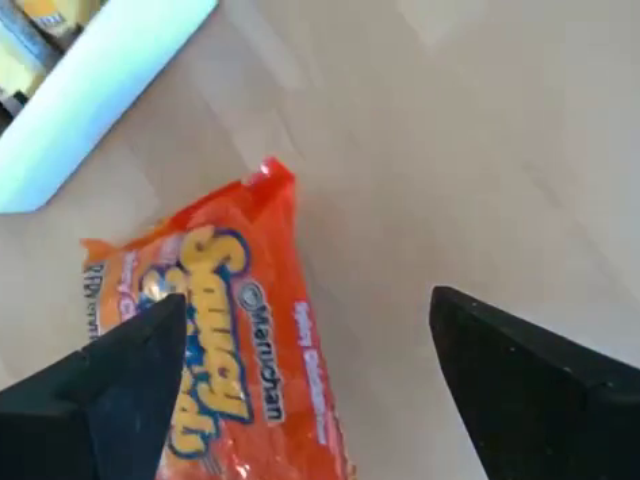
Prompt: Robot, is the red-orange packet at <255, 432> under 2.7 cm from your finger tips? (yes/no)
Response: No.

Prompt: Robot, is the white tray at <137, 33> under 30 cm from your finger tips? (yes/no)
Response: Yes.

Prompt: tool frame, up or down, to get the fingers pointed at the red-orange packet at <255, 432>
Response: Down.

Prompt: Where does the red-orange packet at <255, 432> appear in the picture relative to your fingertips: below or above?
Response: Below.

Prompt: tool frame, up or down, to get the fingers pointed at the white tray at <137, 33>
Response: Up.

